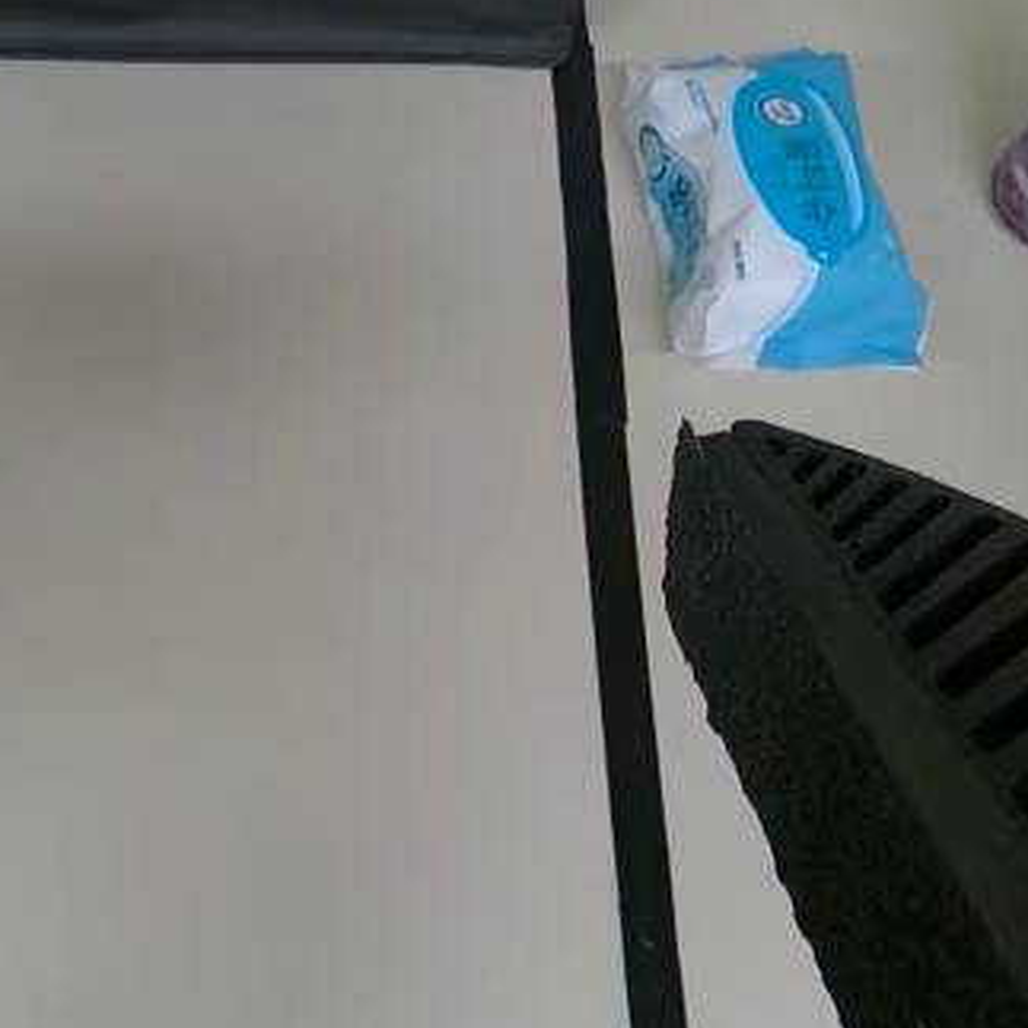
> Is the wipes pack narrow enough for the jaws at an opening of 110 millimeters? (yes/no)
yes
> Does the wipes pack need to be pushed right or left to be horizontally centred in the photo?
left
